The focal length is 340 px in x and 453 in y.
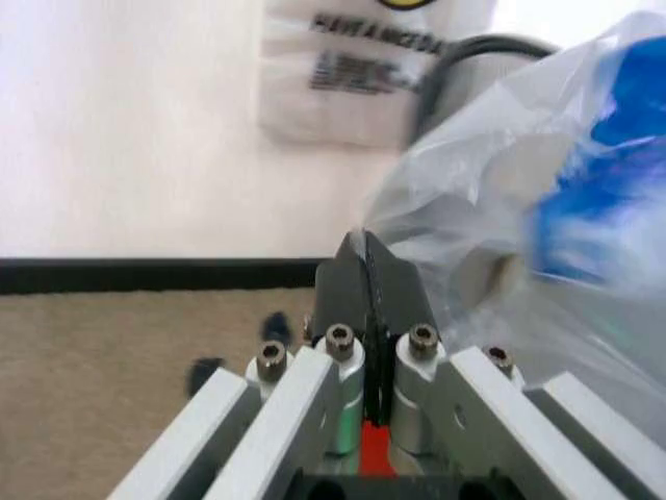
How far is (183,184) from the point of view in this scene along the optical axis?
0.474 meters

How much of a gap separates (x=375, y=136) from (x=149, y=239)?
1.161 ft

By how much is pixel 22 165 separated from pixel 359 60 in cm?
43.0

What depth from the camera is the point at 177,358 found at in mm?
482

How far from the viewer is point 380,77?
44.3 cm

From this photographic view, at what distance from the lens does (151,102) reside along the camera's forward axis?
0.411 m

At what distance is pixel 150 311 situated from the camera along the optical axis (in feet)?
1.698

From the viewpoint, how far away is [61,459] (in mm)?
379

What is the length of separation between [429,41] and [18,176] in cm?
53.5

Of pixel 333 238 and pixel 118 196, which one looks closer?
pixel 118 196

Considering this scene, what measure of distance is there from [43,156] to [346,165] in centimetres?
39.4

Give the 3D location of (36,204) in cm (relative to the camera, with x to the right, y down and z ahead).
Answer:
(-39.1, -5.0, 44.1)

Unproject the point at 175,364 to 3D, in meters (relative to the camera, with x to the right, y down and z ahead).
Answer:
(-0.223, 0.116, 0.477)

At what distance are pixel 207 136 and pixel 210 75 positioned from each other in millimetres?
62

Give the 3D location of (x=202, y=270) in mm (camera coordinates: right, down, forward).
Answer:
(-211, 19, 547)

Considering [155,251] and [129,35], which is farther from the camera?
[155,251]

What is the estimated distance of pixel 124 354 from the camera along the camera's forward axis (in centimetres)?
46.8

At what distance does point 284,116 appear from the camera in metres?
0.440

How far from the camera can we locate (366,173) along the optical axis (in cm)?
53.3

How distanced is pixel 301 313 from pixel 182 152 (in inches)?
10.46

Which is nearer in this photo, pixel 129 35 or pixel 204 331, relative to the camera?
pixel 129 35
